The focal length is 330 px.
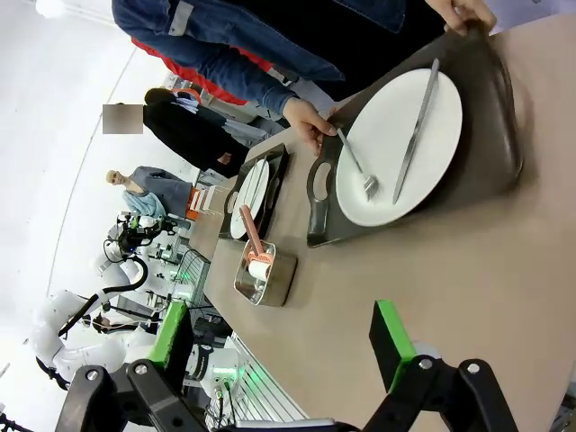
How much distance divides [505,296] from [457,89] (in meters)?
0.28

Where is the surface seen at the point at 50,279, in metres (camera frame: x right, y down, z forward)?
(-3.383, 0.821, 3.699)

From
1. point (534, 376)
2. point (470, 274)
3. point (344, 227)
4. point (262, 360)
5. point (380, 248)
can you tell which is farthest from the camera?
point (262, 360)

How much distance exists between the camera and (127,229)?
3.560ft

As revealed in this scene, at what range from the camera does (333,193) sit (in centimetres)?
58.6

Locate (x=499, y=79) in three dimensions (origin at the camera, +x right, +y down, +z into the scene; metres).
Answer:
(0.253, -0.171, 0.308)

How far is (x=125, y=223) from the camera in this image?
109.1cm

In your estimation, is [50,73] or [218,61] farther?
[50,73]

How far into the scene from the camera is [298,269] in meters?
0.62

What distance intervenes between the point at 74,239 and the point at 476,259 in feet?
15.66

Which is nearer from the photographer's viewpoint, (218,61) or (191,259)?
(218,61)

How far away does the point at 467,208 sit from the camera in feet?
1.07

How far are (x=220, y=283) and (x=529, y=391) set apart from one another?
3.105 ft

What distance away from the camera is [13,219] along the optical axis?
10.869 ft

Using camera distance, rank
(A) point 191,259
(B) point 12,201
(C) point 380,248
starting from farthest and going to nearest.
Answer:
(B) point 12,201
(A) point 191,259
(C) point 380,248

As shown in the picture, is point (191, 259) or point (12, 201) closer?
point (191, 259)

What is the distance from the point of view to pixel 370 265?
1.463 ft

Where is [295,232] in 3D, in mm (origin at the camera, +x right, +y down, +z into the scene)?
(13, 23, 681)

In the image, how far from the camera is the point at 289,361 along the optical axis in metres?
0.54

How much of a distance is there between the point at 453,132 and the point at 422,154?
5.9 centimetres

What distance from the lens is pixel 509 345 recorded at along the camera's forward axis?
9.12 inches

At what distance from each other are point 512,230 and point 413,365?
254mm

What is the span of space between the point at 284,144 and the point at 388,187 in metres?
0.52
